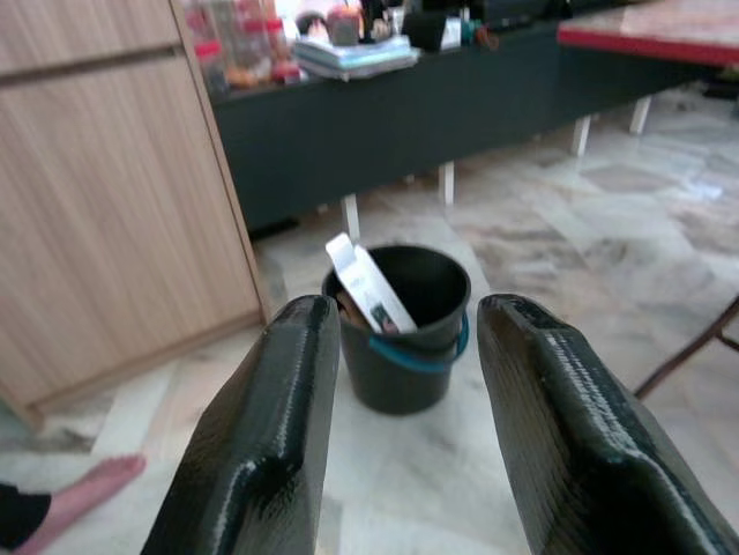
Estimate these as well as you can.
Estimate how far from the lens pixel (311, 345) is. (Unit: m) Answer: 0.073 m
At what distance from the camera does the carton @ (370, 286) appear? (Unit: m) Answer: 0.973 m
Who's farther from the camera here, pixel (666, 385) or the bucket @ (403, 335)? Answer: Pixel (666, 385)
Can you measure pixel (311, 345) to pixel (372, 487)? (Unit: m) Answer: 0.889 m
